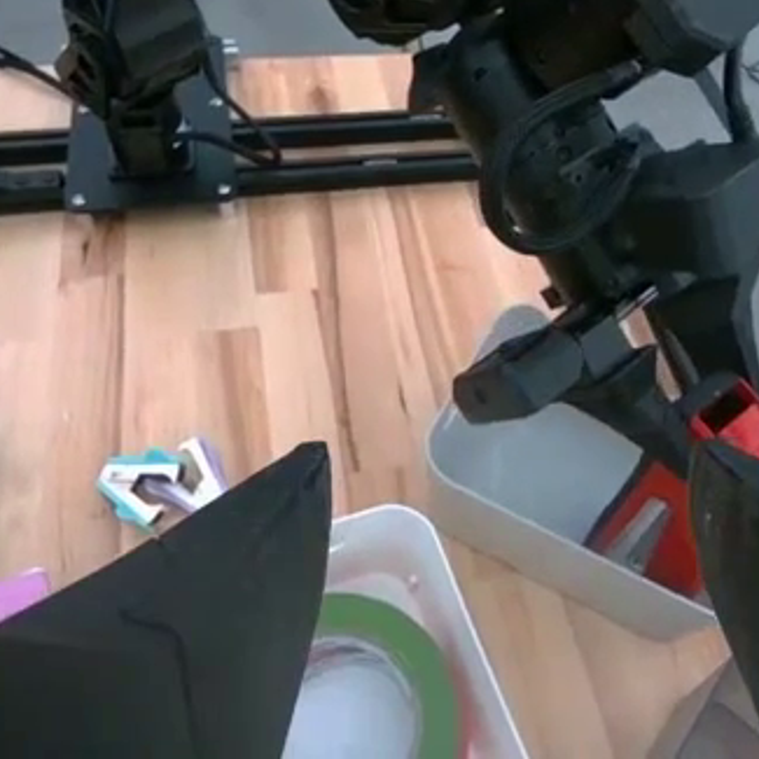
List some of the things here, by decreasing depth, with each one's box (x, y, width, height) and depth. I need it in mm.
- small white blue object: [96, 439, 128, 91], 452 mm
- white plastic bin: [327, 504, 201, 255], 411 mm
- green tape roll: [315, 593, 150, 166], 383 mm

